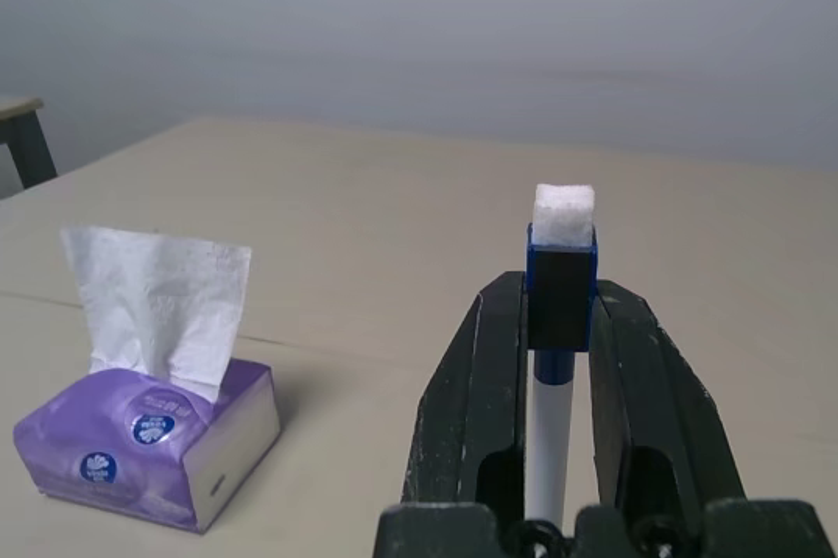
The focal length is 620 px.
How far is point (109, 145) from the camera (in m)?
1.797
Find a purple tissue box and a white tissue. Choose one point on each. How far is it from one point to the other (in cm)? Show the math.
Purple tissue box: at (130, 444), depth ≈ 36.3 cm
White tissue: at (164, 296), depth ≈ 38.6 cm
Difference in the image plane ≈ 8.6 cm
Depth difference = 38.6 - 36.3 = 2.3 cm
Distance = sqrt(difference in the image plane^2 + depth difference^2) = sqrt(8.6^2 + 2.3^2) = 8.9 cm
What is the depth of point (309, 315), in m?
0.598
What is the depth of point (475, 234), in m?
0.759
